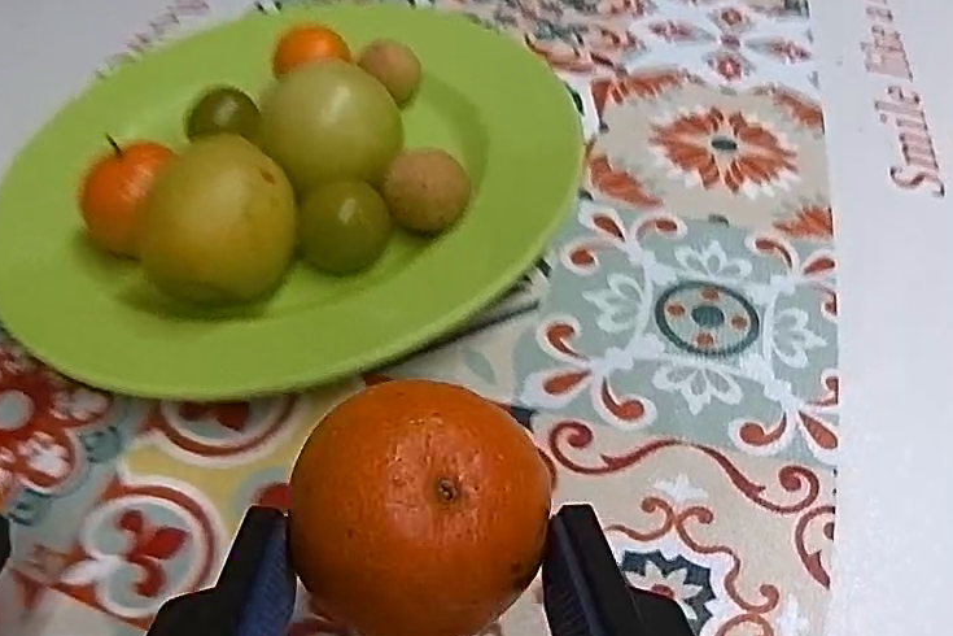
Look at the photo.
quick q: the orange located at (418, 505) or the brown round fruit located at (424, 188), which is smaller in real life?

The brown round fruit

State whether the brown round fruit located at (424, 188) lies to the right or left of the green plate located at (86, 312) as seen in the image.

Right

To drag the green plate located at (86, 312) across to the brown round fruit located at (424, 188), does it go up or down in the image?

Up

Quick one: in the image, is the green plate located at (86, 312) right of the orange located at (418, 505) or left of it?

Left

